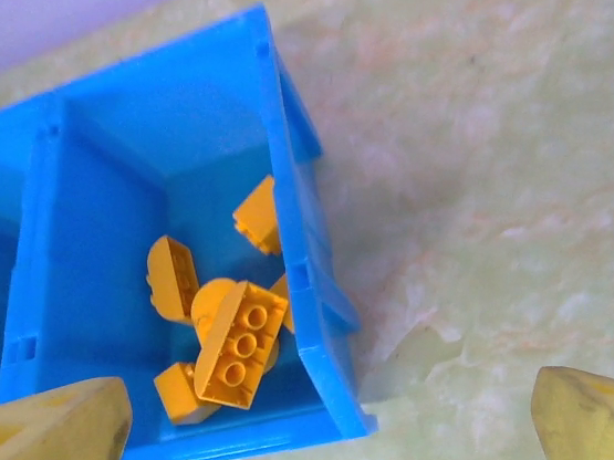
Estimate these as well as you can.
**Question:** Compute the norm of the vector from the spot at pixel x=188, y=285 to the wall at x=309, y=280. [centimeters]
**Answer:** 15.1 centimeters

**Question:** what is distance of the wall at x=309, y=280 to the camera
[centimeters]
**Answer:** 18.4 centimeters

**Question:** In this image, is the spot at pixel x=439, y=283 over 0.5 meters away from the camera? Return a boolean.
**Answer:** false

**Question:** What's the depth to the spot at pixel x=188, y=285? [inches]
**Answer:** 12.1 inches

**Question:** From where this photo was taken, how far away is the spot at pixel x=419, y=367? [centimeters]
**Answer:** 26.0 centimeters

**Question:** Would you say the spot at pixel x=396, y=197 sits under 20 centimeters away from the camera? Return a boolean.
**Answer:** false

